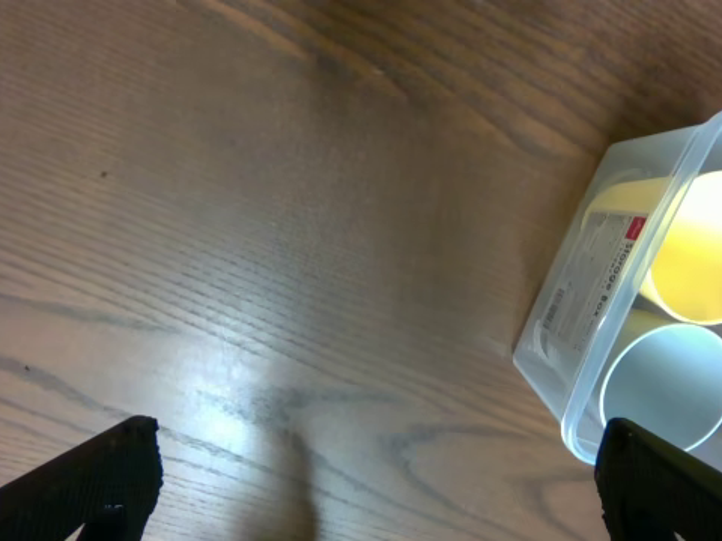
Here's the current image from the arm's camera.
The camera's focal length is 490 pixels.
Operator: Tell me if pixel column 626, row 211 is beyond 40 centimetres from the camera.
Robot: No
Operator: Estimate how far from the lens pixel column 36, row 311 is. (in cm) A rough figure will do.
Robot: 30 centimetres
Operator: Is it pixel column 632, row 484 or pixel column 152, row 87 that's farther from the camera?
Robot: Pixel column 152, row 87
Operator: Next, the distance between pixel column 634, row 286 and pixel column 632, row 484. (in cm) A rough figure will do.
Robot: 17 centimetres
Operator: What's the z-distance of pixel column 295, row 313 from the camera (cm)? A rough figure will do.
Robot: 31 centimetres
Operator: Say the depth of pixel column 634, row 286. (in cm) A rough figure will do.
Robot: 22 centimetres
